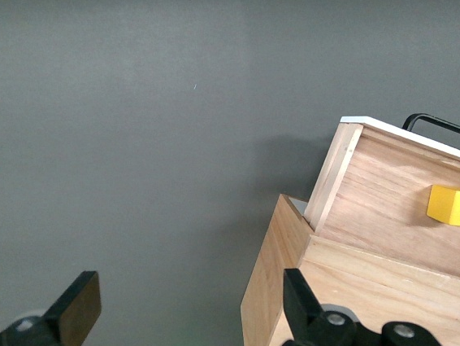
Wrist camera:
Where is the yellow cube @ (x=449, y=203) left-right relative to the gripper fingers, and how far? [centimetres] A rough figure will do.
right: 34 centimetres
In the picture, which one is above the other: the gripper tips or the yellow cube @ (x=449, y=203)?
the yellow cube @ (x=449, y=203)
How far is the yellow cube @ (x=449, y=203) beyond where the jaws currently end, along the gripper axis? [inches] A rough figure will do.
11 inches
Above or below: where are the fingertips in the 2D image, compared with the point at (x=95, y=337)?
above
